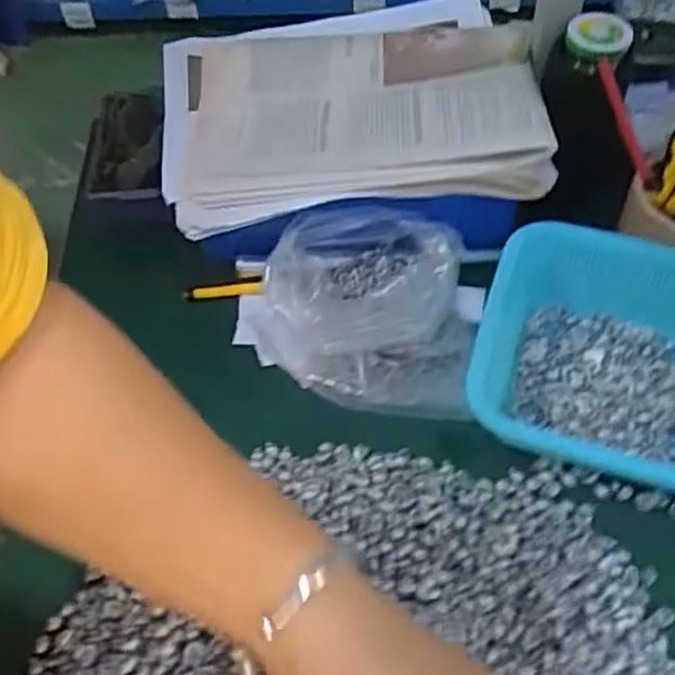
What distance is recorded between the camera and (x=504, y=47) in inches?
24.42

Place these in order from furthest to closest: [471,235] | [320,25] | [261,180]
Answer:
[320,25], [471,235], [261,180]

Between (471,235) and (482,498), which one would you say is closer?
(482,498)

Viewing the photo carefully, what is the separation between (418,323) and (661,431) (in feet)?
0.643

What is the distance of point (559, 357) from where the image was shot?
22.70 inches

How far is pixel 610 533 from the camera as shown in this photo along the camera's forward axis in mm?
504

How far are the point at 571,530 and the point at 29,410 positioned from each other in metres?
0.367

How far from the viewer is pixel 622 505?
516mm

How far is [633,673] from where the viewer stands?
44.4cm

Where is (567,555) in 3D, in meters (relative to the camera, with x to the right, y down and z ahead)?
(0.150, 0.142, 0.483)

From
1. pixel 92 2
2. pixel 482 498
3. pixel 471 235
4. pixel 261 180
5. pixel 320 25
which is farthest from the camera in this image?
pixel 92 2

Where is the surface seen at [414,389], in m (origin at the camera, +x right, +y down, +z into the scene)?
(0.060, 0.040, 0.574)

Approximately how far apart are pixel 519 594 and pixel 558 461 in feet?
0.352

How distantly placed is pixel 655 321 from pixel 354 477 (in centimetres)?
27.5

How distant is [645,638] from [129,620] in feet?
1.053

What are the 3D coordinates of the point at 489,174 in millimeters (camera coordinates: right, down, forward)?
(114, -123, 551)

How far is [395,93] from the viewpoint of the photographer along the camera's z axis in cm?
61.7

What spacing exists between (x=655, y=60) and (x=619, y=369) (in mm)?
315

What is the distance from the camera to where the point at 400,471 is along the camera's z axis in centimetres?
52.8

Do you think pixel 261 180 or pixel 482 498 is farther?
pixel 261 180

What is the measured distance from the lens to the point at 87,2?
91.76 inches

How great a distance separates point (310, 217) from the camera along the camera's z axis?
57.3 centimetres

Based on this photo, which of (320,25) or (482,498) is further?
(320,25)
